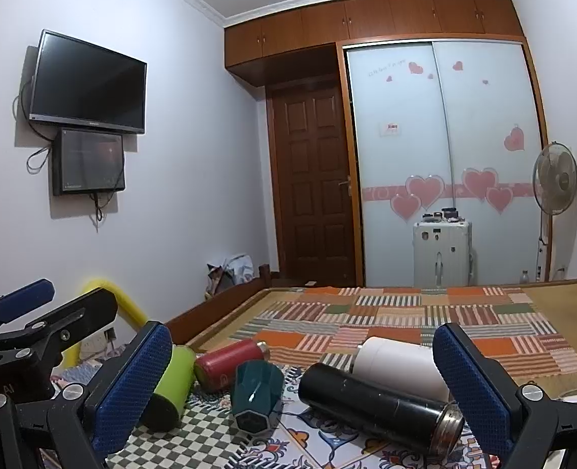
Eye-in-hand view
Input: So how far away from us is the spot at pixel 142,68 in this picture, in m? Format: JSON
Output: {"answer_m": 1.47}
Input: The spot at pixel 146,242 or the spot at pixel 192,286, farther from camera? Format: JSON
Output: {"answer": "spot at pixel 192,286"}
Input: In this image, is the spot at pixel 188,331 over 0.71m away from the camera? Format: JSON
Output: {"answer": true}
Input: What's the distance between the spot at pixel 146,242 and the spot at pixel 524,192, in m? Format: JSON
Output: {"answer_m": 2.57}
Input: Guess how far the spot at pixel 524,192 is from the lens. (in m) Format: JSON
Output: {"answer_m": 1.80}
